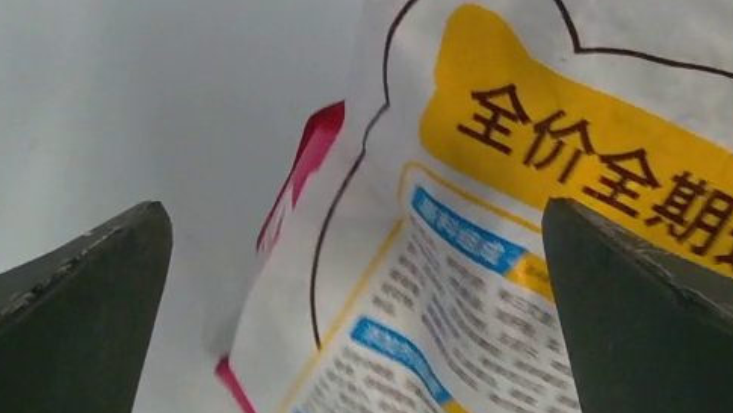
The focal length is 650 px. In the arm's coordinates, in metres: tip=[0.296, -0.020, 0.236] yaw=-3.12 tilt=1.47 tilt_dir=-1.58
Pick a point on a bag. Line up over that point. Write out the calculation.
Bag: at (679, 18)
Where the gripper would land: (308, 302)
Gap right in the image ≈ 0.055 m
Gap up in the image ≈ 0.023 m
Image right, in the arm's axes = (cos(yaw), sin(yaw)) = (cos(-3.12), sin(-3.12)) = (-1.000, -0.022)
Image up, in the arm's axes = (-sin(yaw), cos(yaw)) = (0.022, -1.000)
Move = gap right × image right + gap up × image up = 0.055 × (-1.000, -0.022) + 0.023 × (0.022, -1.000) = (-0.054, -0.024) m
Target = tip + move = (0.296, -0.020) + (-0.054, -0.024) = (0.242, -0.044) m
Distance to move = √((-0.054)² + (-0.024)²) = 0.059 m
Lined up before the move (within 0.02 m)? 0.059 ≥ 0.02, so no
